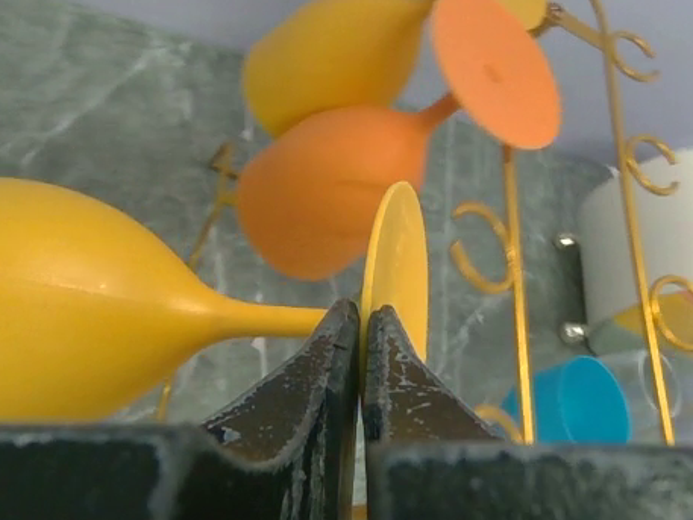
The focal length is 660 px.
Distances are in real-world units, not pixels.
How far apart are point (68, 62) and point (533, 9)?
38.8 centimetres

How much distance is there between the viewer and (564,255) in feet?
2.680

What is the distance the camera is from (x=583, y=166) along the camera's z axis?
916mm

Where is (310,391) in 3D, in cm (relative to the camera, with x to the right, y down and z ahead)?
(-0.5, 1.8, 9.3)

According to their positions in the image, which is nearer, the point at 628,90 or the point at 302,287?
the point at 302,287

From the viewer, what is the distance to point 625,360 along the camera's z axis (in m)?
0.541

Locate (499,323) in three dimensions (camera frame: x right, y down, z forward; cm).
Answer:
(16.8, 6.9, 70.8)

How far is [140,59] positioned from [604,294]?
51.8cm

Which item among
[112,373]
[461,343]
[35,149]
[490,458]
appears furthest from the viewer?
[461,343]

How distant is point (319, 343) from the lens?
0.115 metres

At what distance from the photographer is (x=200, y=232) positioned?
54.6cm

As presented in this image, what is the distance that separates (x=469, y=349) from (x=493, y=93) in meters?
0.445

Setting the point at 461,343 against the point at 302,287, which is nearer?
the point at 302,287

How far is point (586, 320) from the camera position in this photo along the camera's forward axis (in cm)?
79.5

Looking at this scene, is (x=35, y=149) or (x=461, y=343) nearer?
(x=35, y=149)

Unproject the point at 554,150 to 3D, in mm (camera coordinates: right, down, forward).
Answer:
(290, -152, 887)

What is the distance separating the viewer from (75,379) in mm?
180

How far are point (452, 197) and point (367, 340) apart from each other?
63.3 centimetres

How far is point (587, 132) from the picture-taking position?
862 millimetres

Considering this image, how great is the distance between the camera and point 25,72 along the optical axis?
1.678 ft

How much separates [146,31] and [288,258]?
338mm

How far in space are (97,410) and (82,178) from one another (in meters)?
0.360

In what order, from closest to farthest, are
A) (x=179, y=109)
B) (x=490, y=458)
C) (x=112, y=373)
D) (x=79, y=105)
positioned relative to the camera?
(x=490, y=458) → (x=112, y=373) → (x=79, y=105) → (x=179, y=109)
